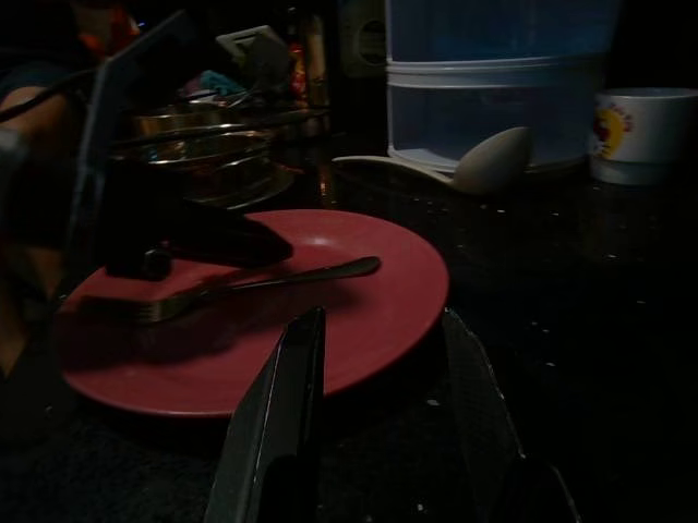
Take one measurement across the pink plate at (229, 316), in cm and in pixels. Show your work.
Physical span ≈ 20.4 cm
Edge pixels: (59, 352), (446, 271)
Span in the image = √((446 − 59)² + (352 − 271)²) = 395 px
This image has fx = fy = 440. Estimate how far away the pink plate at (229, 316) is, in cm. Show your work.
Distance = focal length × physical span / span in the image = 440 × 20.4 / 395 = 22.7 cm
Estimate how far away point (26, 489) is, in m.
0.164
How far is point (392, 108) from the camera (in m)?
0.531
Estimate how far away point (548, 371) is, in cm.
20.6
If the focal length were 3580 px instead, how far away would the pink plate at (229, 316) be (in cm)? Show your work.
Distance = focal length × physical span / span in the image = 3580 × 20.4 / 395 = 184.9 cm
